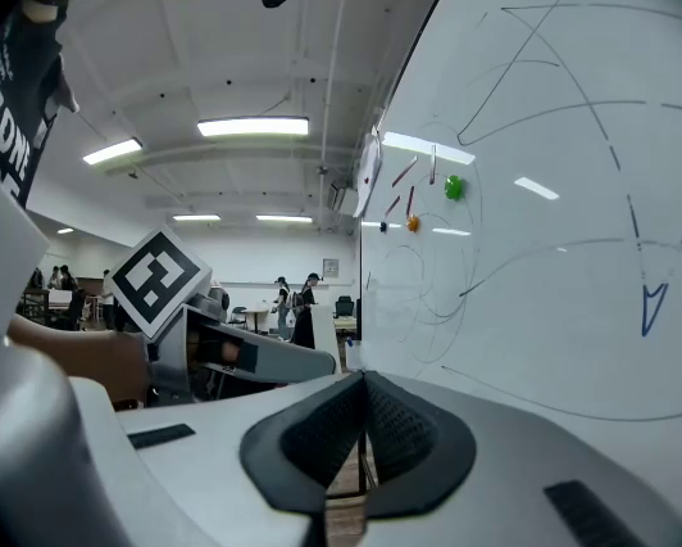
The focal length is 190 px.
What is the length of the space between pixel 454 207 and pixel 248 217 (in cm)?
535.0

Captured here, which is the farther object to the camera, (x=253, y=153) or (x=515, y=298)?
(x=253, y=153)

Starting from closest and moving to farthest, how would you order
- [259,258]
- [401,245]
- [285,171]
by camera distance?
[401,245] < [285,171] < [259,258]

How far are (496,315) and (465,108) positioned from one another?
249 mm

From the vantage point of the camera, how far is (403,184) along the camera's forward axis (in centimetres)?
37.5

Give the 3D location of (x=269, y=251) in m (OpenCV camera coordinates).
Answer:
(-1.887, -0.592, 5.038)

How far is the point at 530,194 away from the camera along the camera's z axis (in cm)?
10.7

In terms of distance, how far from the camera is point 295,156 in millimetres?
2918

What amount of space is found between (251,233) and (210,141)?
2748mm

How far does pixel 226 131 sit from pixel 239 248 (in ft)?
12.021

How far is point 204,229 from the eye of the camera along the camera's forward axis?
488.0 centimetres

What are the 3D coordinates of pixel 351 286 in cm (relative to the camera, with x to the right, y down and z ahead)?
(28.8, 36.2, 517.3)

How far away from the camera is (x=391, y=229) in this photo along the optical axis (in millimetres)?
445

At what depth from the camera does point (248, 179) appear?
345.4cm

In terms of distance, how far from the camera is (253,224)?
493.7 centimetres

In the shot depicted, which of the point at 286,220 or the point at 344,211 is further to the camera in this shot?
the point at 286,220

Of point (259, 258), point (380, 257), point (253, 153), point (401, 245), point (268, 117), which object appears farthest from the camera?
point (259, 258)

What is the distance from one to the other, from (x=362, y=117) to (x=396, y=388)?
3.014 m

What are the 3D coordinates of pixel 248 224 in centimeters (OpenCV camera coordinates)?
(-248.2, -130.2, 491.2)

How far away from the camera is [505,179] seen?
131 mm

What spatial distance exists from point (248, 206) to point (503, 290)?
503.6 centimetres

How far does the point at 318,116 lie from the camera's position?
2.160 meters
